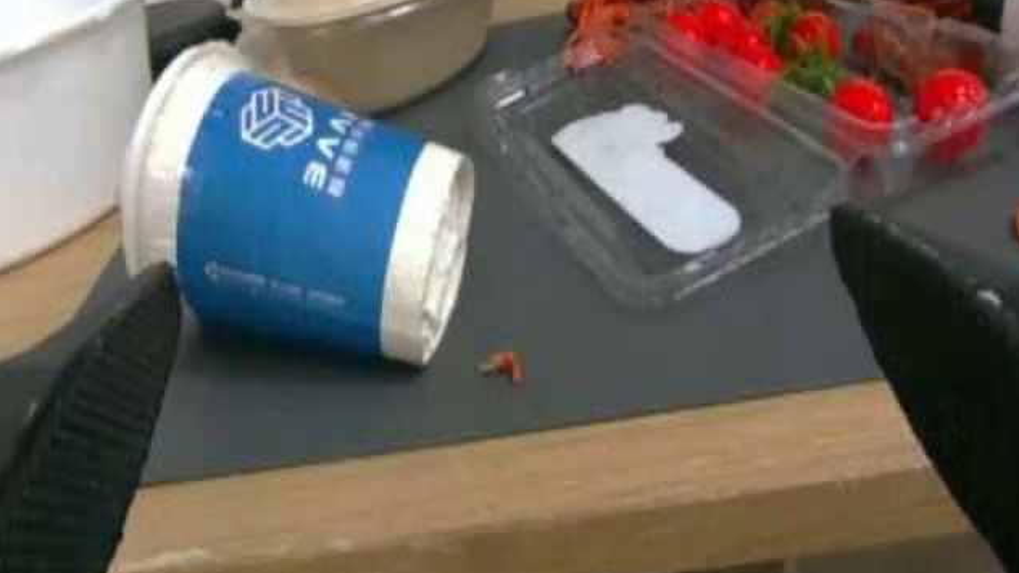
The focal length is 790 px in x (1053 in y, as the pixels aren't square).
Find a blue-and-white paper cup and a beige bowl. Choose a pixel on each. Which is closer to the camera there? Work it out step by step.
Blue-and-white paper cup: at (308, 217), depth ≈ 28.1 cm
Beige bowl: at (387, 8), depth ≈ 44.8 cm
Compare the depths: 28.1 < 44.8
Closer to the camera: blue-and-white paper cup
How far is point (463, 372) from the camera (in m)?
0.29
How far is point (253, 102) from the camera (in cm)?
30.1
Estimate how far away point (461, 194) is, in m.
0.31
